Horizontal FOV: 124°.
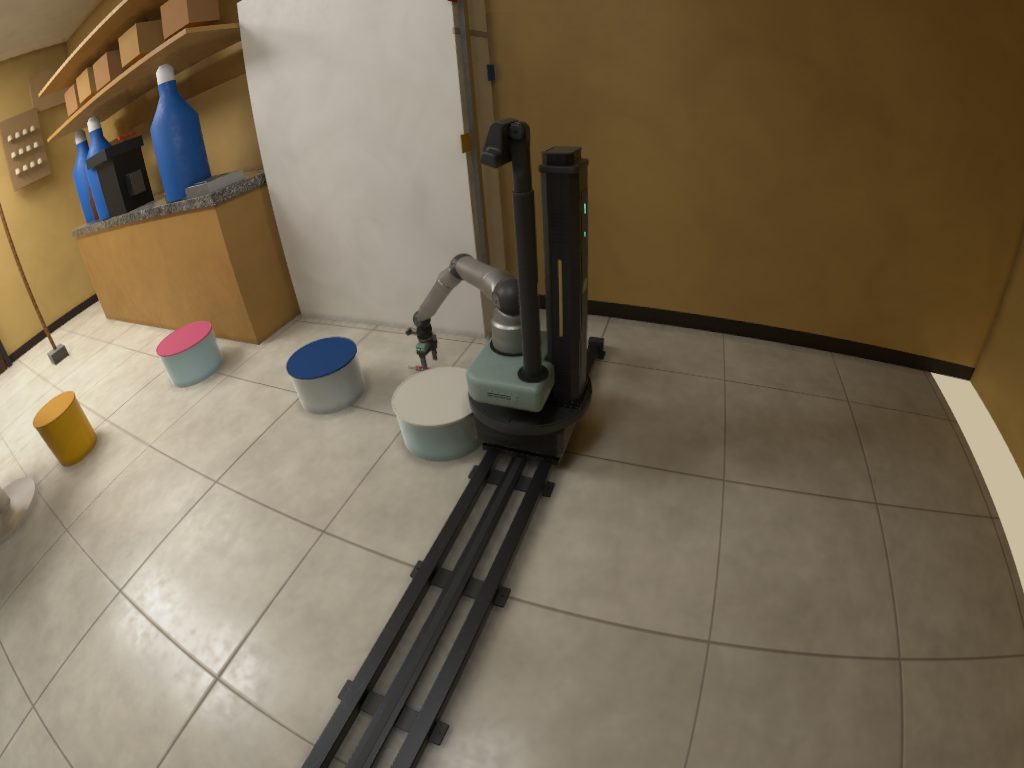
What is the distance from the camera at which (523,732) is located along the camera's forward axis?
0.889 meters

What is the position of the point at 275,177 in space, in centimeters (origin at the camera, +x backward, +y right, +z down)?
(-217.6, -128.0, -111.8)

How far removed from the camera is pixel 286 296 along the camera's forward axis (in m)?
2.619

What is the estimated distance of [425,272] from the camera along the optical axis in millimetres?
2216

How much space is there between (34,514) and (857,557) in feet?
11.167

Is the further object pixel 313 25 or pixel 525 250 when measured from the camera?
pixel 313 25

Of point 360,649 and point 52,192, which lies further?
point 52,192

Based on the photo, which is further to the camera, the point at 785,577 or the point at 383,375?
the point at 383,375

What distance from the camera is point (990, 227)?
51.81 inches

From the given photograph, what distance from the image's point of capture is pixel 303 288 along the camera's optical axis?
8.451 ft

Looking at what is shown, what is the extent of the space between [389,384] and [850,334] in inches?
88.99

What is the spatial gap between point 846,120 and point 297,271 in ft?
9.545

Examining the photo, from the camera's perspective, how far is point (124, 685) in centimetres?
87.7

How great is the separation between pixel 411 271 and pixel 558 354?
116.4 centimetres

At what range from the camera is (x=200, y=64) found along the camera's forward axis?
224.5 centimetres

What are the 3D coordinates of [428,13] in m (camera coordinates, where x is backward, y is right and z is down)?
(-1.461, -0.332, -1.474)

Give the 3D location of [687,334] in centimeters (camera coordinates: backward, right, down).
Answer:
(-224.4, 87.6, -24.7)

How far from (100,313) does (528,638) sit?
4.950 meters

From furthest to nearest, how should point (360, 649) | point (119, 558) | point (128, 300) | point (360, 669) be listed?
point (128, 300)
point (119, 558)
point (360, 649)
point (360, 669)

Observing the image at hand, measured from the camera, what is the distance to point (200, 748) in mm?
781

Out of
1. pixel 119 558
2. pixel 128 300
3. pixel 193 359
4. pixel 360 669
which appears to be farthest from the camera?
pixel 128 300

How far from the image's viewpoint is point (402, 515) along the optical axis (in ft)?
4.783

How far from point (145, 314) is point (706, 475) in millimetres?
3859
